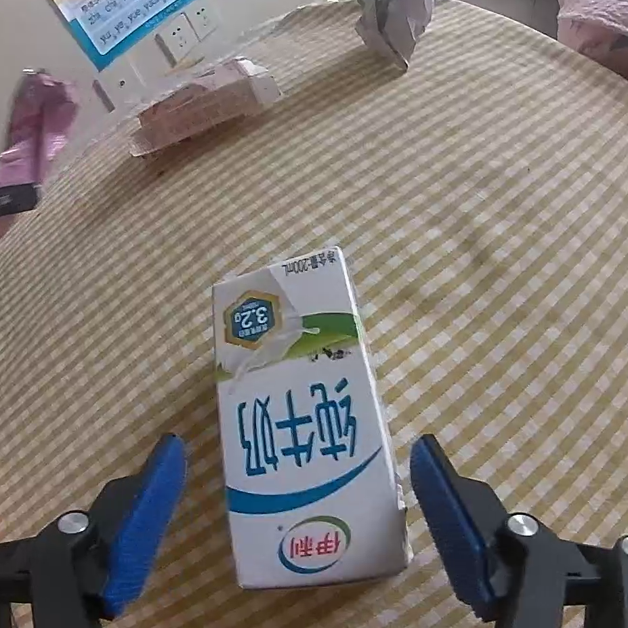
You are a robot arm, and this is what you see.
The nearer to the camera, of the table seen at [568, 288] and the milk carton, is the milk carton.
A gripper closing on the milk carton needs an opening of about 0.049m.
